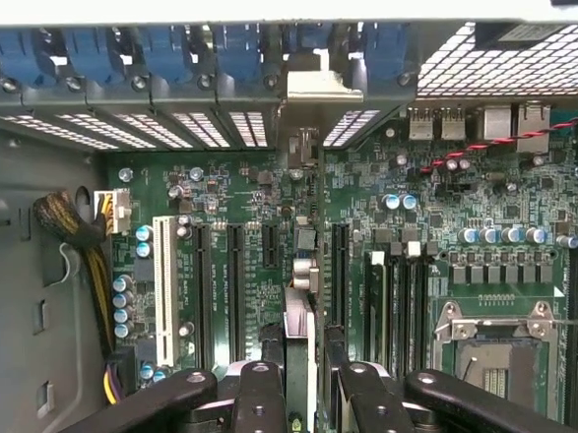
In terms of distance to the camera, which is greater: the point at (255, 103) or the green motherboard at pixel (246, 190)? Probably the green motherboard at pixel (246, 190).
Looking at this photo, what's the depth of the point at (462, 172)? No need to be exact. Maybe 23 centimeters.
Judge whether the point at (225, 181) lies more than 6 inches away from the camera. Yes
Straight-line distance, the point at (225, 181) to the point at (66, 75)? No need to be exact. 12 centimeters
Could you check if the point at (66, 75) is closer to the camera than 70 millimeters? No
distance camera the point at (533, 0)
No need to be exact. The camera is 8 centimeters from the point at (533, 0).
